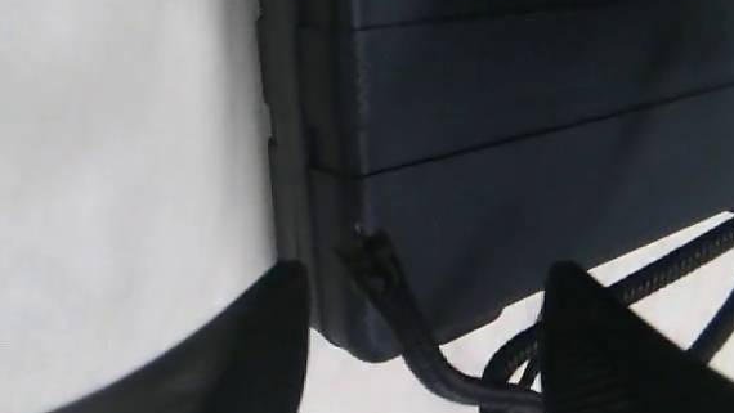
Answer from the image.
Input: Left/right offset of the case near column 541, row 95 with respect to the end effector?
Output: 40 mm to the right to line up with the case near column 541, row 95.
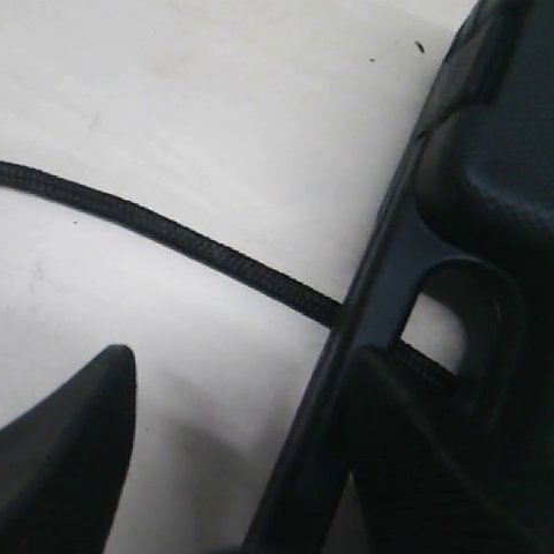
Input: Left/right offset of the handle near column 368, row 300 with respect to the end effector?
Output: 32 mm to the right to line up with the handle near column 368, row 300.
